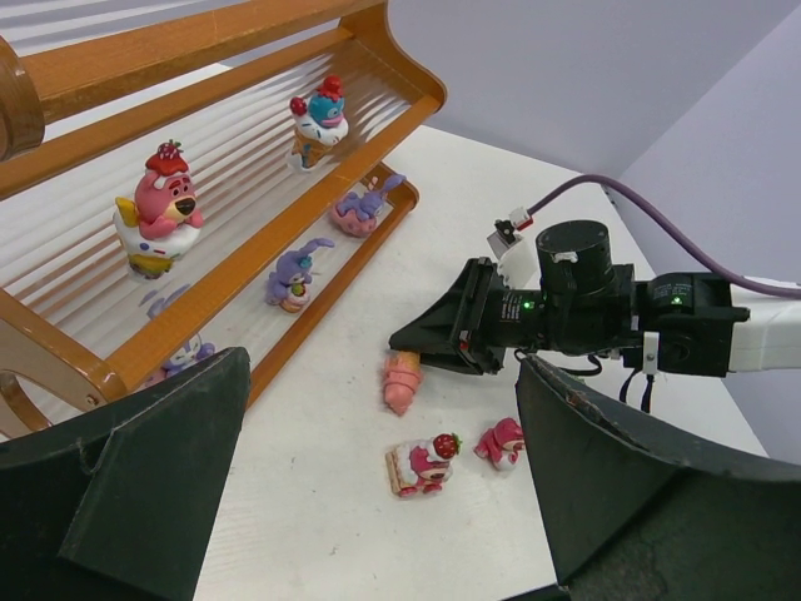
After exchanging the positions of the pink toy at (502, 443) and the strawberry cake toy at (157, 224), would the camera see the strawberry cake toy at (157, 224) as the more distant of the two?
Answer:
yes
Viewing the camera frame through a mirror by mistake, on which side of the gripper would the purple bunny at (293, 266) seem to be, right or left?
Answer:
right
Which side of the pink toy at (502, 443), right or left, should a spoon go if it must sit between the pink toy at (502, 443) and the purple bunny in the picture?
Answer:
left
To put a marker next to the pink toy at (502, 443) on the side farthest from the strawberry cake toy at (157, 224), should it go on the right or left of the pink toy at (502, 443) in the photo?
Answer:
right
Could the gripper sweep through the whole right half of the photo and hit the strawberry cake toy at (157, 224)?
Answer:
no
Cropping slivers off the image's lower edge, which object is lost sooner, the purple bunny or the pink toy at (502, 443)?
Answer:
the pink toy
